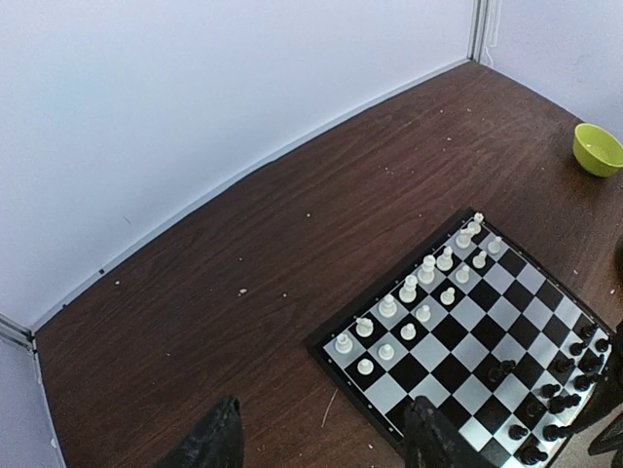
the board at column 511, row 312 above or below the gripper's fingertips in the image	above
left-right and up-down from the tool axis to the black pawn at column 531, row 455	right 205 mm, down 197 mm
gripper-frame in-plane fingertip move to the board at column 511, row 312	right 214 mm, down 118 mm
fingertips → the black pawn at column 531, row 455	291 mm
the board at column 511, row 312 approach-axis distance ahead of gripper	203 mm
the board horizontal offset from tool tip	right 214 mm
